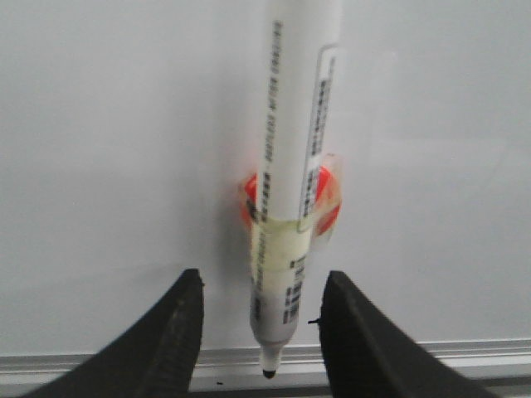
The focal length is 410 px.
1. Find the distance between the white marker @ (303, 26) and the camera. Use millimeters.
83 mm.
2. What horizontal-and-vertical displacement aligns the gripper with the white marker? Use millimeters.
Right: 8 mm; up: 72 mm.
